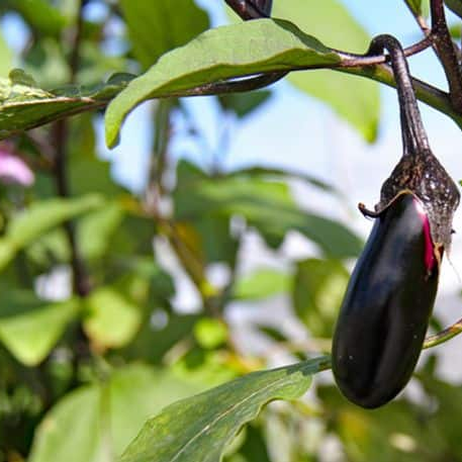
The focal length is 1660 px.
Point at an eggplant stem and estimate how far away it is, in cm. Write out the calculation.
Location: (403, 93)
Opposite edges: (385, 34), (421, 152)
Apparent size = √((421 − 385)² + (152 − 34)²) = 123 px
Actual size ≈ 6.0 cm
Depth = focal length × actual size / apparent size = 1660 × 6.0 / 123 = 81.0 cm
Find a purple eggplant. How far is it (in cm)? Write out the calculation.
Location: (395, 263)
Opposite edges: (371, 405), (398, 44)
Apparent size = √((398 − 371)² + (405 − 44)²) = 362 px
Actual size ≈ 18.0 cm
Depth = focal length × actual size / apparent size = 1660 × 18.0 / 362 = 82.5 cm
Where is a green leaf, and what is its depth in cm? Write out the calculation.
Location: (219, 64)
Opposite edges: (108, 106), (312, 37)
Apparent size = √((312 − 108)² + (106 − 37)²) = 215 px
Actual size ≈ 10.2 cm
Depth = focal length × actual size / apparent size = 1660 × 10.2 / 215 = 78.8 cm
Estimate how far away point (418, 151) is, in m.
0.825
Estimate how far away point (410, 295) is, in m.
0.823
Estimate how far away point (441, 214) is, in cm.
83.4
